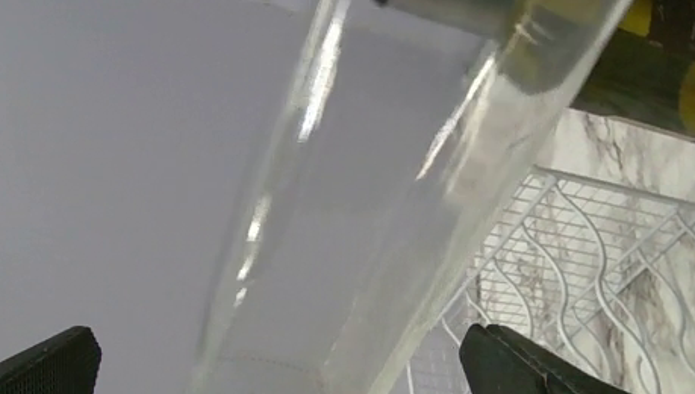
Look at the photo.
Taking the point at column 670, row 90 as the closer one, how much farther is the point at column 488, row 284? Reply in plain English.
The front-to-back separation from the point at column 670, row 90 back to the point at column 488, row 284 is 15.3 inches.
